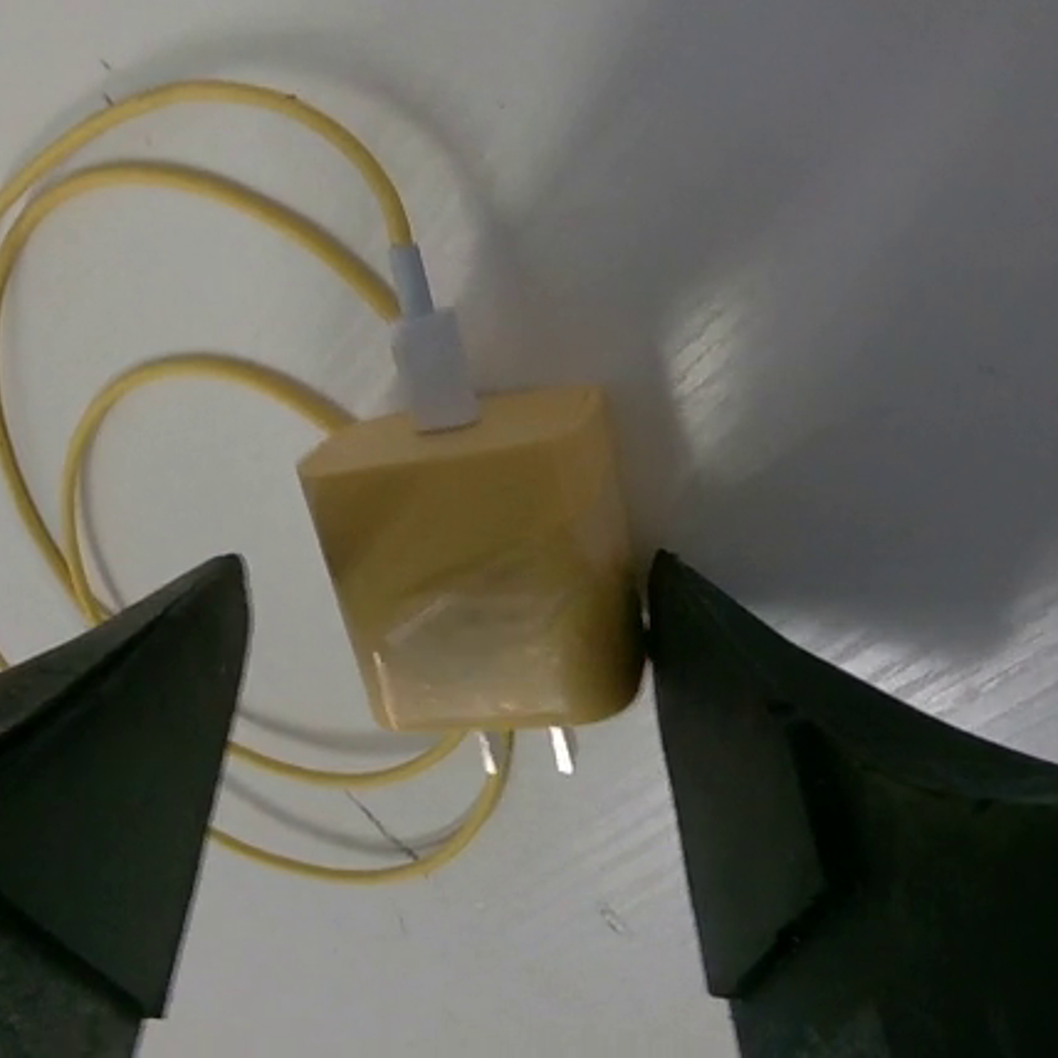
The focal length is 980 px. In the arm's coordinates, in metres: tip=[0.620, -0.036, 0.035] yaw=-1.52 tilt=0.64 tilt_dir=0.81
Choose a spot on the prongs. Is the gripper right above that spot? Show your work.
Prongs: pixel (562, 750)
Going straight down, the gripper lands at: (445, 580)
Offset right in the image ≈ 0.015 m
Offset up in the image ≈ -0.039 m
Image right, in the arm's axes = (cos(yaw), sin(yaw)) = (cos(-1.52), sin(-1.52)) = (0.051, -0.999)
Image up, in the arm's axes = (-sin(yaw), cos(yaw)) = (0.999, 0.051)
Move = offset right * image right + offset up * image up = 0.015 * (0.051, -0.999) + (-0.039) * (0.999, 0.051) = (-0.038, -0.017) m
Goal = tip + move = (0.620, -0.036) + (-0.038, -0.017) = (0.582, -0.053) m
Distance to move = sqrt((-0.038)^2 + (-0.017)^2) = 0.042 m
Lined up (within 0.02 m)? 0.042 >= 0.02, so no
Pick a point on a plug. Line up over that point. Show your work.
Plug: pixel (473, 552)
Going straight down, the gripper lands at: (445, 580)
Offset right in the image ≈ 0.013 m
Offset up in the image ≈ 0.016 m
Image right, in the arm's axes = (cos(yaw), sin(yaw)) = (cos(-1.52), sin(-1.52)) = (0.051, -0.999)
Image up, in the arm's axes = (-sin(yaw), cos(yaw)) = (0.999, 0.051)
Move = offset right * image right + offset up * image up = 0.013 * (0.051, -0.999) + 0.016 * (0.999, 0.051) = (0.017, -0.012) m
Goal = tip + move = (0.620, -0.036) + (0.017, -0.012) = (0.637, -0.048) m
Distance to move = sqrt(0.017^2 + (-0.012)^2) = 0.021 m
Already lined up (within 0.02 m)? 0.021 >= 0.02, so no
